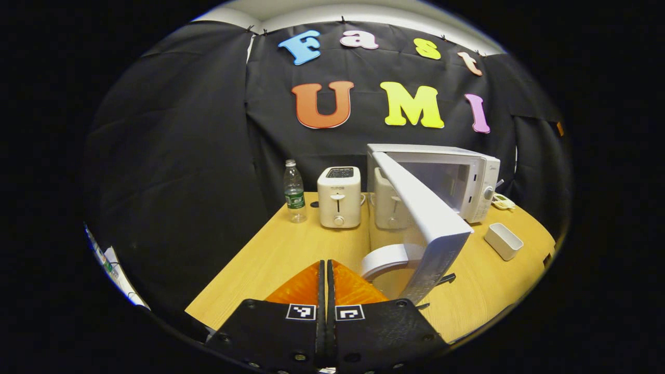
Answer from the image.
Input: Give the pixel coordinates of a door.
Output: (426, 224)
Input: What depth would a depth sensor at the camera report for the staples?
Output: can't see any staples
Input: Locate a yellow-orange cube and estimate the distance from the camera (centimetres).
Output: not in view
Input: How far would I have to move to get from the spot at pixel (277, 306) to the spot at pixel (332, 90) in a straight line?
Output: 85.1cm
